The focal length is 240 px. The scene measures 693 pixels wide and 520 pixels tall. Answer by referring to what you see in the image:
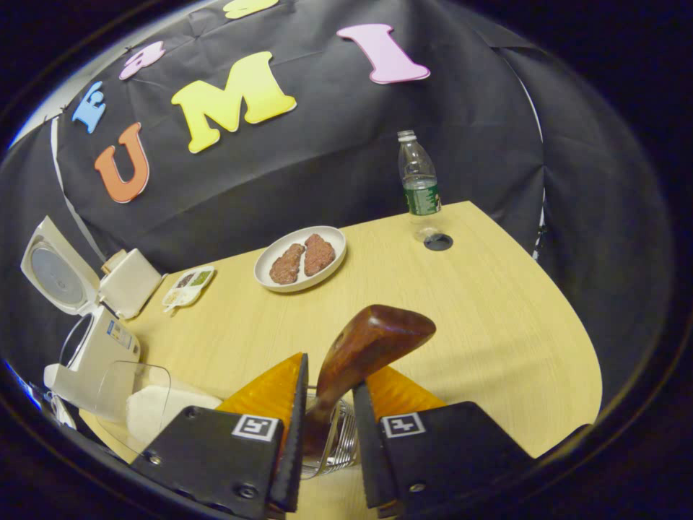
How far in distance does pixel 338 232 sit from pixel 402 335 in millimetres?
420

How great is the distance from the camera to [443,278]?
328mm

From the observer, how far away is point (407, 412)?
75 mm

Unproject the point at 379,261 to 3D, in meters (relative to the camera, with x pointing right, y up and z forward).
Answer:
(0.058, -0.004, 0.408)

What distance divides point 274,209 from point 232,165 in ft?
0.647

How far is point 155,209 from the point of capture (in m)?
0.585

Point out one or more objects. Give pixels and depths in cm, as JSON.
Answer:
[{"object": "dark wooden spoon", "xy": [366, 346], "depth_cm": 8.2}]

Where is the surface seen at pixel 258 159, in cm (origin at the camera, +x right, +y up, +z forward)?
(-23.2, 31.5, 54.8)

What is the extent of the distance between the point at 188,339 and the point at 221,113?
669 millimetres

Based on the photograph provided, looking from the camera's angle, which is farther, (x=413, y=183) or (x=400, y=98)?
(x=400, y=98)

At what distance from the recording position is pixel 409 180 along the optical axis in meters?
0.356

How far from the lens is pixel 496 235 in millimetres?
373

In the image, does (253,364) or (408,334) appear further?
(253,364)

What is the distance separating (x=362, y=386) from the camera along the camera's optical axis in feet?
0.327

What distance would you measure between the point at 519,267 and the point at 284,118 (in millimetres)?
641

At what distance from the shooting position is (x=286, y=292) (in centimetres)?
40.6

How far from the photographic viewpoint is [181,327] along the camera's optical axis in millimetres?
390
